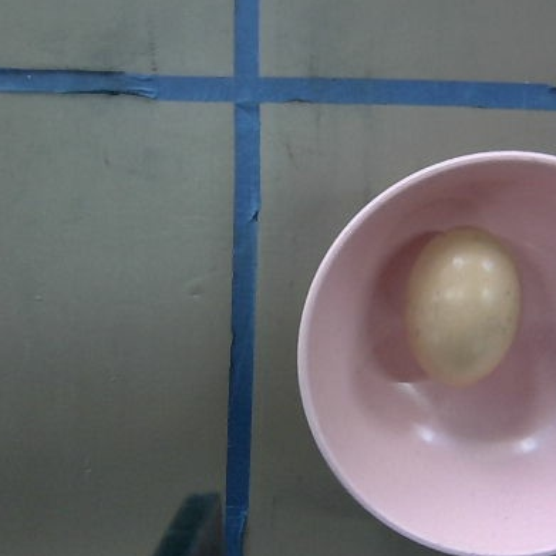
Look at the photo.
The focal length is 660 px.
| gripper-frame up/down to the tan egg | up: 3.8 centimetres |
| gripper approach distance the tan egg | 7.6 centimetres |
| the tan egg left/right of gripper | right |
